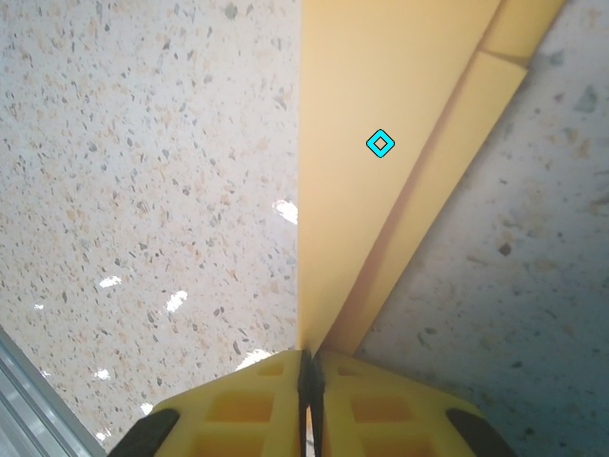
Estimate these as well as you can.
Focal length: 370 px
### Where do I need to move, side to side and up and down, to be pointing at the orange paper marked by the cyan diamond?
Right by 0.5 in, up by 2.2 in

